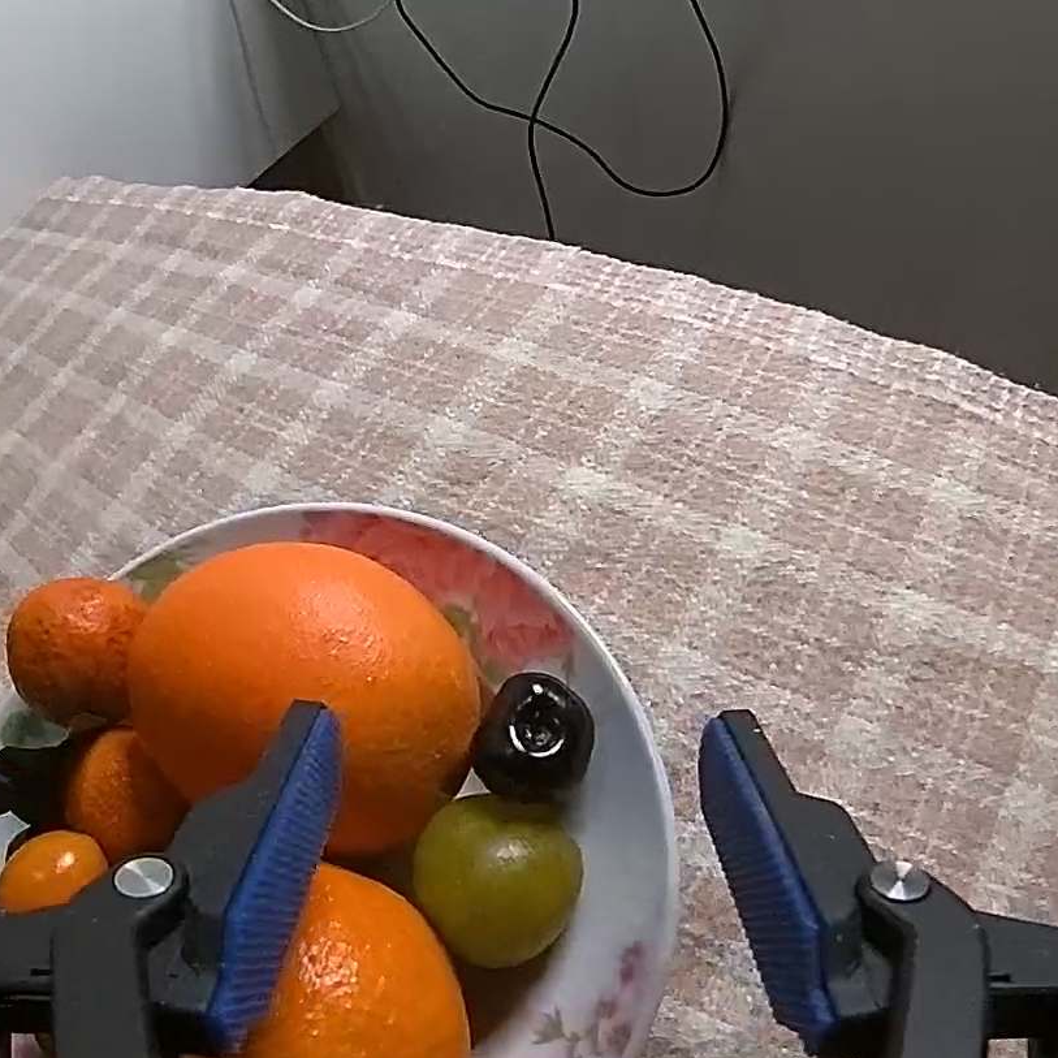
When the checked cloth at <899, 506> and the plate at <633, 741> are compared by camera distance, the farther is the checked cloth.
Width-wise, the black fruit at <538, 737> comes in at 2.1 cm.
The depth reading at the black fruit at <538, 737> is 14.4 cm.
